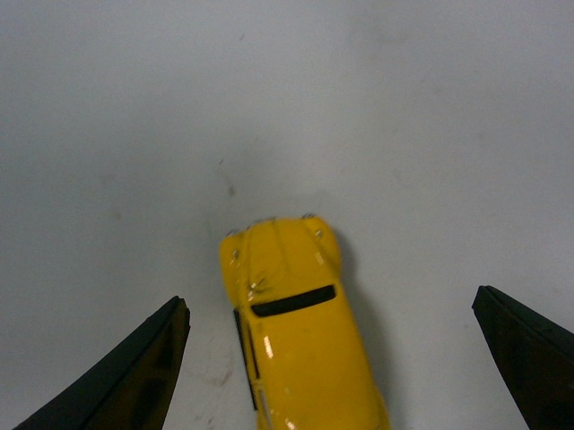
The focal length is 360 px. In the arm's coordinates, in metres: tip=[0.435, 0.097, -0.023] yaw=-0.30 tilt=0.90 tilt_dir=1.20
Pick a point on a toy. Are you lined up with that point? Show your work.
Toy: at (309, 376)
Going straight down, the gripper lands at: (302, 310)
Offset right in the picture ~ 0.001 m
Offset up in the picture ~ -0.022 m
Picture right, in the arm's axes = (cos(yaw), sin(yaw)) = (cos(-0.30), sin(-0.30)) = (0.955, -0.296)
Picture up, in the arm's axes = (-sin(yaw), cos(yaw)) = (0.296, 0.955)
Move = offset right * picture right + offset up * picture up = 0.001 * (0.955, -0.296) + (-0.022) * (0.296, 0.955) = (-0.006, -0.021) m
Goal = tip + move = (0.435, 0.097) + (-0.006, -0.021) = (0.429, 0.076) m
Distance to move = sqrt((-0.006)**2 + (-0.021)**2) = 0.022 m
Lined up (within 0.02 m)? 0.022 >= 0.02, so no
